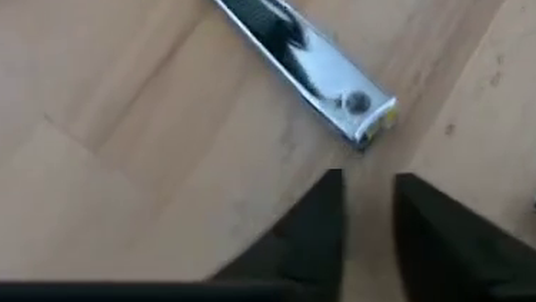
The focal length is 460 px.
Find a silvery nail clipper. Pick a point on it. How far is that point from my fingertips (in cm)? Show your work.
Where the fingertips would meet: at (365, 186), depth ≈ 10.9 cm
Silvery nail clipper: at (288, 42), depth ≈ 12.4 cm
Ahead = object depth − fingertip depth = 12.4 − 10.9 = 1.5 cm
Right of the fingertips ≈ -1.9 cm
Down from the fingertips ≈ -3.6 cm
Distance = √(ahead² + right² + down²) = √(1.5² + (-1.9)² + (-3.6)²) = 4.3 cm
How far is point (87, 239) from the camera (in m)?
0.12
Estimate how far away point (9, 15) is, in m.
0.14
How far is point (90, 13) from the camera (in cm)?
14.1
